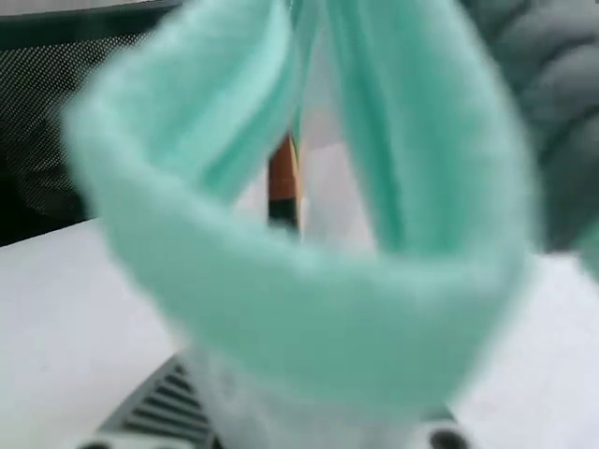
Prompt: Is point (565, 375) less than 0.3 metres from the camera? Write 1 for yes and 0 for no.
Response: 1

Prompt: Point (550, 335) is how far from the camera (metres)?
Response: 0.258 metres

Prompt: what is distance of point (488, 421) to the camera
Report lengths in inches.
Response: 8.6 inches

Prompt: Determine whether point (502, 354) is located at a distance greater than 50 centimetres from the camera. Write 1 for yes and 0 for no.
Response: 0

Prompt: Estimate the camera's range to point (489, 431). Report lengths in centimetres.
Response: 21.4 centimetres

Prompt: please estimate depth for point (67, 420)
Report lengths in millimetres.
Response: 257 millimetres

